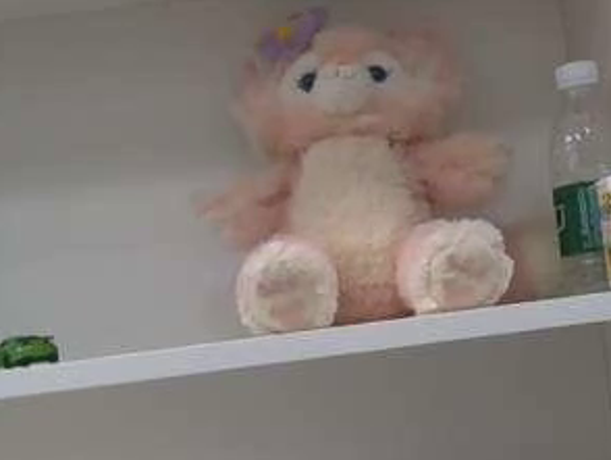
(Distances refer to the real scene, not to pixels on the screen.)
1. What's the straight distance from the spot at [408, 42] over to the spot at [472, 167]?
129 mm
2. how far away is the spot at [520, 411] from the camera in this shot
741 mm
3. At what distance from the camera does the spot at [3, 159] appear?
797 mm
